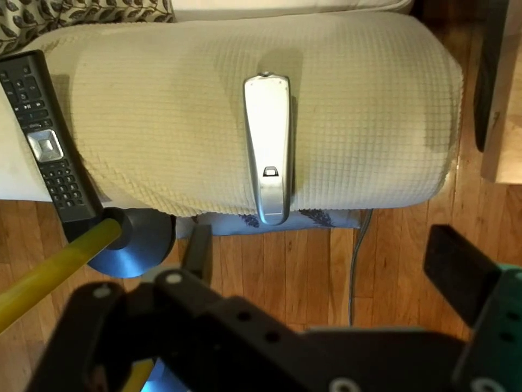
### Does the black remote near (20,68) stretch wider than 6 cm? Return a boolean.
false

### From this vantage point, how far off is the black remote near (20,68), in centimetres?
40.0 cm

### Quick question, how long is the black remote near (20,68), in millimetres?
187 mm

